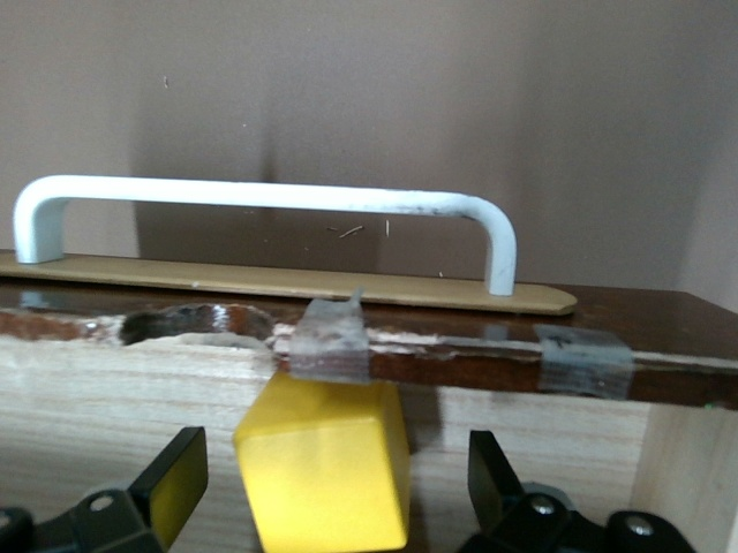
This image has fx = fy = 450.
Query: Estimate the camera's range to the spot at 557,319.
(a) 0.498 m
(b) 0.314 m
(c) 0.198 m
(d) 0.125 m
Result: d
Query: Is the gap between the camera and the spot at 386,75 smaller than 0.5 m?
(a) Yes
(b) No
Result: a
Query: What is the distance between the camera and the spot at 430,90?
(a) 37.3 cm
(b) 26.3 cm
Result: b
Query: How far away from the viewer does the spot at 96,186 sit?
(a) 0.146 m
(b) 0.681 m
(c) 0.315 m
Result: a
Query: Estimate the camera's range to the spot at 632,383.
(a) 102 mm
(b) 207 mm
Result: a
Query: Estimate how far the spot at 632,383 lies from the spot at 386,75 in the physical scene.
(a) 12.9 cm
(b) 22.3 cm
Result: b
